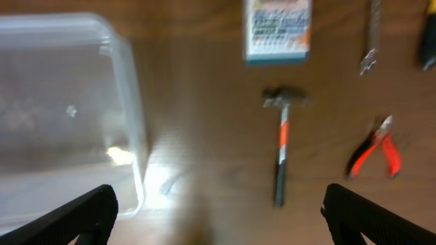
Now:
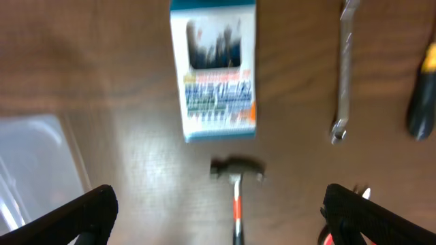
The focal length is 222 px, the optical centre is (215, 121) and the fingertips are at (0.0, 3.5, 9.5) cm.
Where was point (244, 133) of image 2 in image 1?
[297, 58]
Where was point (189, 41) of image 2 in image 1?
out of view
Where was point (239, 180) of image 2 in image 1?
[289, 105]
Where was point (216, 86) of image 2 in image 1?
[279, 12]
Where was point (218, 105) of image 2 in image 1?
[279, 30]
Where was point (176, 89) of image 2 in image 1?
[242, 17]
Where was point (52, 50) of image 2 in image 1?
out of view
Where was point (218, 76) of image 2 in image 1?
[282, 3]
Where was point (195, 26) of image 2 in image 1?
out of view
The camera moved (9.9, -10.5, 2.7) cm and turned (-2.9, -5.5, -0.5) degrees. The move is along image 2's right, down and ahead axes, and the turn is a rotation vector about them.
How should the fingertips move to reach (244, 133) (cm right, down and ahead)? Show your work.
In image 1: (297, 58)
Lens distortion: small
With the camera's turn undone = (297, 58) rotated by (2.9, 5.5, 0.5) degrees = (324, 44)
Parallax in y = 44 - 133 = -89 px
Pixels from centre = 44 - 121 = -77 px
Depth = (focal length * move down - pixels from centre * move ahead) / parallax = (222 * (-10.5) - (-77) * 2.7) / (-89) = (-2331 - (-207.9)) / (-89) = -2123.1 / (-89) = 23.9 cm
Right of the camera = (x - centre x) * depth / focal length = (244 - 215) * 23.9 / 222 = 3.1 cm
Down from the camera = (y - centre y) * depth / focal length = (133 - 121) * 23.9 / 222 = 1.3 cm
Offset = (right, down, depth) - fingertips = (3.1, 1.3, 23.9) - (0.0, 3.5, 9.5) = (3.1, -2.2, 14.4) cm
Would closing now pinch that exact spot? no
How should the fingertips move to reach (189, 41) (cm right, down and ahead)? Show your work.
In image 1: out of view, so can't triangulate
Depth: about 20.4 cm
Right of the camera = (x - centre x) * depth / focal length = (189 - 215) * 20.4 / 222 = -2.4 cm
Down from the camera = (y - centre y) * depth / focal length = (41 - 121) * 20.4 / 222 = -7.4 cm
Offset = (right, down, depth) - fingertips = (-2.4, -7.4, 20.4) - (0.0, 3.5, 9.5) = (-2.4, -10.9, 10.9) cm
Would closing now pinch that exact spot? no
